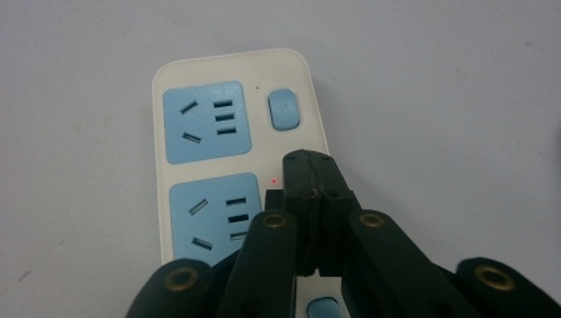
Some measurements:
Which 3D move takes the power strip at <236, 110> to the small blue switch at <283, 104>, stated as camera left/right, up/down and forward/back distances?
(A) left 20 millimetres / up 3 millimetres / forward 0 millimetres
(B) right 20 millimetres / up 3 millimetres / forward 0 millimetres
B
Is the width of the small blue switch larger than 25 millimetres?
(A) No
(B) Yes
A
